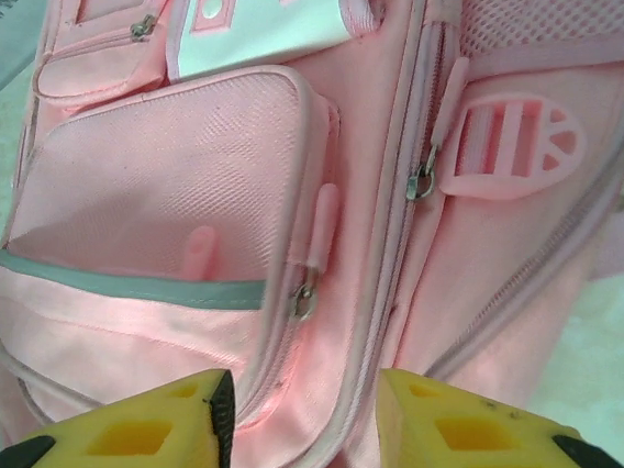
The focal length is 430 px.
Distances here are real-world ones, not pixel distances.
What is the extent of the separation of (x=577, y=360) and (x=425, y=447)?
0.168 metres

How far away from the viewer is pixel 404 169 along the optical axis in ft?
0.502

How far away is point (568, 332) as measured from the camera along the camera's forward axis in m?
0.196

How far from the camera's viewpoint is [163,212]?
0.191 metres

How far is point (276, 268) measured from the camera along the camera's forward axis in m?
0.146

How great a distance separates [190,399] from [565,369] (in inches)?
7.18

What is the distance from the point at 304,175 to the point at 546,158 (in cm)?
8.3

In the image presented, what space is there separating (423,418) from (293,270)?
0.083 meters

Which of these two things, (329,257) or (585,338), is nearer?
(329,257)

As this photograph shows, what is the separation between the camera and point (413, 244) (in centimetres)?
16.2

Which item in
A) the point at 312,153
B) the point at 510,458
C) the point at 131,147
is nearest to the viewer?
the point at 510,458

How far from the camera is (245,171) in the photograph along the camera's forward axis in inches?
6.16

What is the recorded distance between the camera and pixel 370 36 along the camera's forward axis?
0.524 feet

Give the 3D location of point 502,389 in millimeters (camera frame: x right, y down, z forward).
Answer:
(69, 56, 159)

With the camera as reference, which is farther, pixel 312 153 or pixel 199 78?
pixel 199 78

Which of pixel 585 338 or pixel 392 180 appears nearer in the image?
pixel 392 180

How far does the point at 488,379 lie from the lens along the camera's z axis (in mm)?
158

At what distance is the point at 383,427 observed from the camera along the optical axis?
0.287 feet

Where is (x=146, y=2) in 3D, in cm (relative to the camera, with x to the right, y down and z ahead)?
(-9.4, -13.1, 23.9)

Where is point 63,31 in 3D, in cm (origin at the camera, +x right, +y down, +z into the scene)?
(-16.9, -13.7, 28.4)

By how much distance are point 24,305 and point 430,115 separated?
0.733 ft

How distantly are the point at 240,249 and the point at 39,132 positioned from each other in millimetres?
223

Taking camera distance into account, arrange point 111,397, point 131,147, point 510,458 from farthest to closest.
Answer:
point 131,147 → point 111,397 → point 510,458
